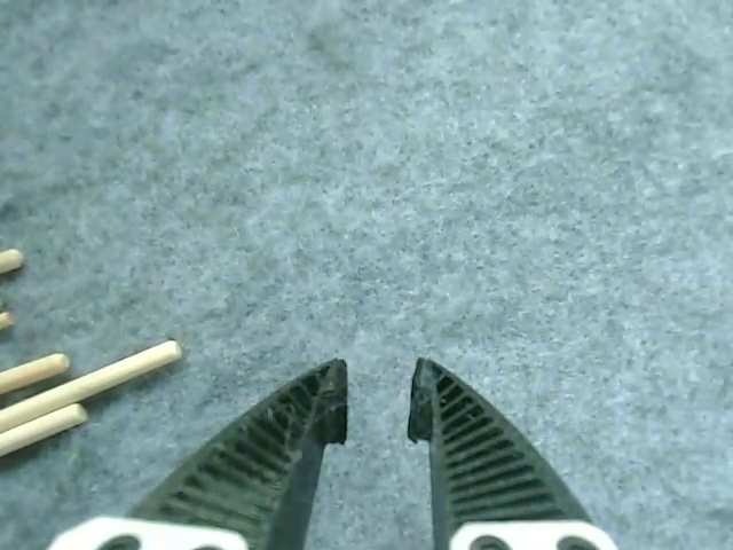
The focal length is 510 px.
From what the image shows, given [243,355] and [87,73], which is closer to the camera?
[243,355]

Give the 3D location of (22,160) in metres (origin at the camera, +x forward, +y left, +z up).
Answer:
(0.159, 0.110, 0.035)

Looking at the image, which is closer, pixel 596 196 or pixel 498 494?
pixel 498 494

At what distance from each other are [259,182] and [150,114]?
42mm

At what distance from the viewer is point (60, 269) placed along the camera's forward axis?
15.1cm

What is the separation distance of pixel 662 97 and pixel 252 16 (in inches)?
5.47

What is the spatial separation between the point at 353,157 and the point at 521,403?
0.089m

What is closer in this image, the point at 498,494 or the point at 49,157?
the point at 498,494

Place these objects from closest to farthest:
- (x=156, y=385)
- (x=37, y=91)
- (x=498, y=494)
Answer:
(x=498, y=494) < (x=156, y=385) < (x=37, y=91)

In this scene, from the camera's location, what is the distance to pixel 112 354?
14.5 cm

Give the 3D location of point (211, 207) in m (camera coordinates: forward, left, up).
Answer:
(0.157, 0.051, 0.020)

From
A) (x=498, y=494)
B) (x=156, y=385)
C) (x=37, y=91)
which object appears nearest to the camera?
(x=498, y=494)

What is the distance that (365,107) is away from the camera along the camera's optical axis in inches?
6.57

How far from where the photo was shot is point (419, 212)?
0.518 ft

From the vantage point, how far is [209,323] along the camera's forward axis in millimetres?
148

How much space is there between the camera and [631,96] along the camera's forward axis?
17.0 centimetres

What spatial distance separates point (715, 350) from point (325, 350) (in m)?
0.113

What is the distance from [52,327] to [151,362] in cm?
3.2

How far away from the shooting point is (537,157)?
164mm

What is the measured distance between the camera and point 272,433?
98mm

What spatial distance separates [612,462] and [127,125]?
17.5 centimetres

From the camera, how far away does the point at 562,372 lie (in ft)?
0.485

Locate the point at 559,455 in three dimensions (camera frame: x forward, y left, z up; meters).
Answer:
(0.142, -0.049, -0.049)
